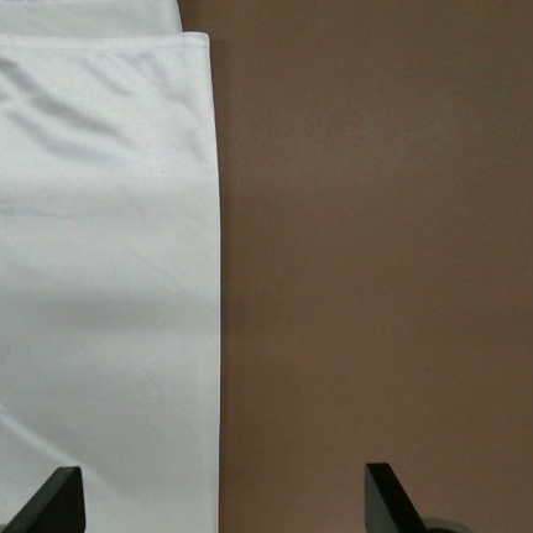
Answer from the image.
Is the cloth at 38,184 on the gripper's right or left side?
left
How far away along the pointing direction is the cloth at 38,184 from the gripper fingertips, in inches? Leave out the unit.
10.7
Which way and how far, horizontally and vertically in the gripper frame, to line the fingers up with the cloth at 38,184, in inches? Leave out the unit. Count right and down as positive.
(-7.0, -5.0)
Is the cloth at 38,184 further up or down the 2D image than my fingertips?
up
